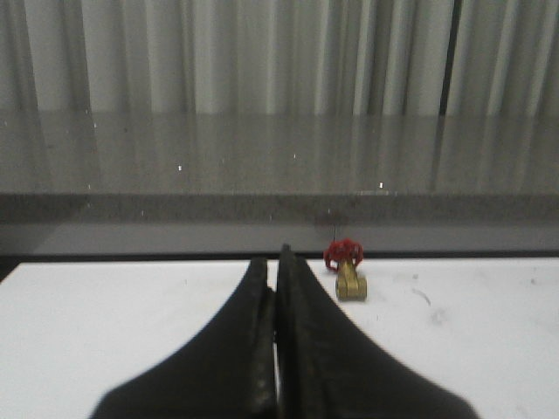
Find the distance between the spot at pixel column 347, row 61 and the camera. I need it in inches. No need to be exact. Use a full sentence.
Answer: The spot at pixel column 347, row 61 sits 40 inches from the camera.
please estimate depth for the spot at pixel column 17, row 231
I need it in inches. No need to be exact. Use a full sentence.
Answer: The spot at pixel column 17, row 231 sits 22 inches from the camera.
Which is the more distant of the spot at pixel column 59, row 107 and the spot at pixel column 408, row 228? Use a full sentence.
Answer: Of the pair the spot at pixel column 59, row 107 and the spot at pixel column 408, row 228, the one farther out is the spot at pixel column 59, row 107.
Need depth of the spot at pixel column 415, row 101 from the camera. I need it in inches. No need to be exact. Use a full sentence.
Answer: The z-distance from the camera to the spot at pixel column 415, row 101 is 43 inches.
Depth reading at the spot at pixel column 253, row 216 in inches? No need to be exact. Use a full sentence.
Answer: From the look of it, the spot at pixel column 253, row 216 is 23 inches from the camera.
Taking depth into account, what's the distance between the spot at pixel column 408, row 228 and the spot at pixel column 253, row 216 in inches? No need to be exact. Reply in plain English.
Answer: Straight-line distance, the spot at pixel column 408, row 228 to the spot at pixel column 253, row 216: 8 inches.
